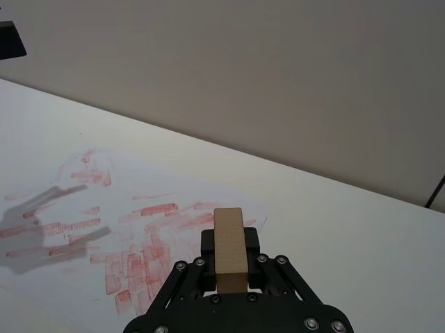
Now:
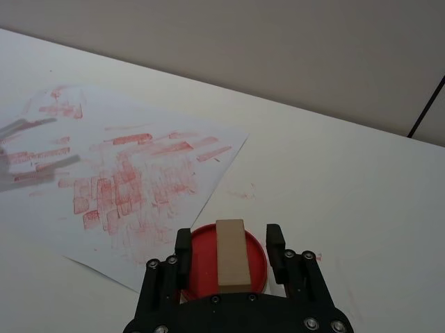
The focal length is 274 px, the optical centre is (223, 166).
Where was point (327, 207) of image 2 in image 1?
[354, 288]
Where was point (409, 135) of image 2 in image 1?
[427, 205]
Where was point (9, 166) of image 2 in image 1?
[43, 239]
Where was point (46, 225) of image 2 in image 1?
[79, 306]
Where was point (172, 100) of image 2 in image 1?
[195, 166]
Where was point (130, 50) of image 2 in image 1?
[154, 113]
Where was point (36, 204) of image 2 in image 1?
[69, 282]
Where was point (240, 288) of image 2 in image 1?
on the gripper
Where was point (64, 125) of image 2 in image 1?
[94, 193]
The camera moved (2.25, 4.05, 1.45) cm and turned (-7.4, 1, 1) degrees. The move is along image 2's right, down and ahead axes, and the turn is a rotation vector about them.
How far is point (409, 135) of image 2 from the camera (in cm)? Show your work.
Same point in image 1: (427, 205)
Lens distortion: small
Without the rotation = (427, 205) rotated by (7.4, -1, -1) degrees = (418, 166)
Disparity in y = 166 - 135 = 31 px
Pixels from centre = 166 - 166 = 0 px
Depth = (focal length · move down - pixels from centre · move ahead) / disparity = (274 · 4.05 - 0 · 1.45) / 31 = (1109.7 - 0) / 31 = 1109.7 / 31 = 35.8 cm
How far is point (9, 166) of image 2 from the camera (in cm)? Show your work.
Same point in image 1: (43, 239)
Lens distortion: small
Without the rotation = (43, 239) rotated by (7.4, -1, -1) degrees = (42, 206)
Disparity in y = 206 - 166 = 40 px
Pixels from centre = 206 - 166 = 40 px
Depth = (focal length · move down - pixels from centre · move ahead) / disparity = (274 · 4.05 - 40 · 1.45) / 40 = (1109.7 - 58) / 40 = 1051.7 / 40 = 26.3 cm
